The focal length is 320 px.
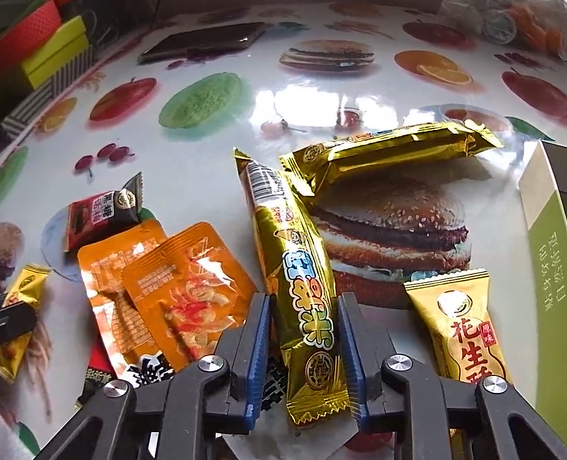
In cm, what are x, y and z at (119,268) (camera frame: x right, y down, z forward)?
(-8.8, 2.1, 15.3)

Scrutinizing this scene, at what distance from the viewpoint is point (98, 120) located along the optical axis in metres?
0.28

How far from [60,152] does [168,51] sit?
0.19 meters

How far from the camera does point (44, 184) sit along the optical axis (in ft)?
0.77

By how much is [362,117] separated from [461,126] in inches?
2.89

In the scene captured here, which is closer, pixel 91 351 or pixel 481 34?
pixel 91 351

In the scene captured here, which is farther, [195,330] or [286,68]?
[286,68]

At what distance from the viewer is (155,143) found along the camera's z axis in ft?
0.77

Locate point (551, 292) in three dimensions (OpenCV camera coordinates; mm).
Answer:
(120, 29, 103)

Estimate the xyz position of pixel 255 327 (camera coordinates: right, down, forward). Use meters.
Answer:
(-0.009, 0.031, 0.098)

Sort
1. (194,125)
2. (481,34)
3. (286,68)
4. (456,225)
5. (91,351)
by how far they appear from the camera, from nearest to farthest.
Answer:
(91,351), (456,225), (194,125), (286,68), (481,34)

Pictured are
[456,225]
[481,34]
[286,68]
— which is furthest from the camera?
[481,34]

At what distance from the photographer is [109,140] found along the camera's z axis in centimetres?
25.2

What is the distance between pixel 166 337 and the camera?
127mm

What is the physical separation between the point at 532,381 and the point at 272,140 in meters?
0.21

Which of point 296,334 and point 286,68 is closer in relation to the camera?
point 296,334

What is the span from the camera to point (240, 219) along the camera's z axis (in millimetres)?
175

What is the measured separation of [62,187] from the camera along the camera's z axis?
22.6cm

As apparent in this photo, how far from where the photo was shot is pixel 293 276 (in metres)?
0.12

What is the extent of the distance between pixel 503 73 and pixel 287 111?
0.766 ft

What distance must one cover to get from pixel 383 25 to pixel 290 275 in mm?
370

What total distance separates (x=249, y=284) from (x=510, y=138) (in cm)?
20.7

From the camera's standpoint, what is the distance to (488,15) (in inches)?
10.77
